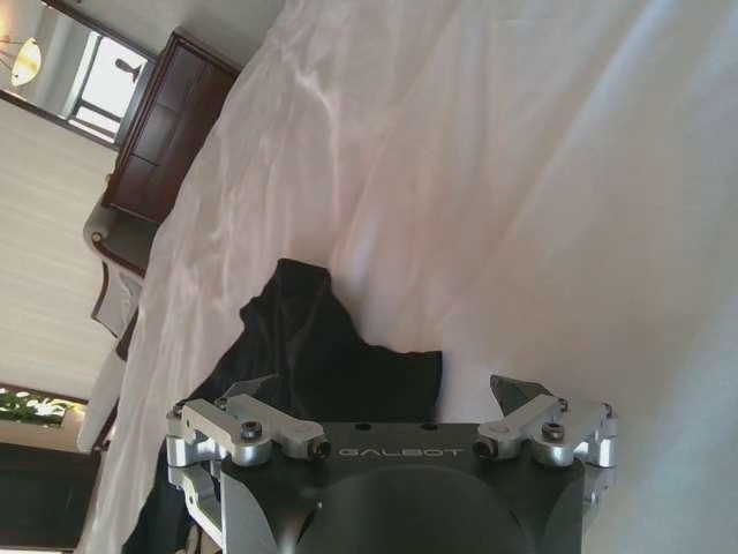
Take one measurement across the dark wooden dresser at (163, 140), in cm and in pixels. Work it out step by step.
Actual size: about 110.7 cm
Edge pixels: (129, 213), (207, 48)
Size in the image = sqrt((207 - 129)^2 + (213 - 48)^2) = 183 px
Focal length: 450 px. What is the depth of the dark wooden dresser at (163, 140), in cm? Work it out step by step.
Depth = focal length * actual size / size in the image = 450 * 110.7 / 183 = 272.2 cm
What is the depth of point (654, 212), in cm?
17.6
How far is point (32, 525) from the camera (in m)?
3.739
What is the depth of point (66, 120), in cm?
282.6
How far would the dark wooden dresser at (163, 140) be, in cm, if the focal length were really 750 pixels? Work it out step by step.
Depth = focal length * actual size / size in the image = 750 * 110.7 / 183 = 453.7 cm
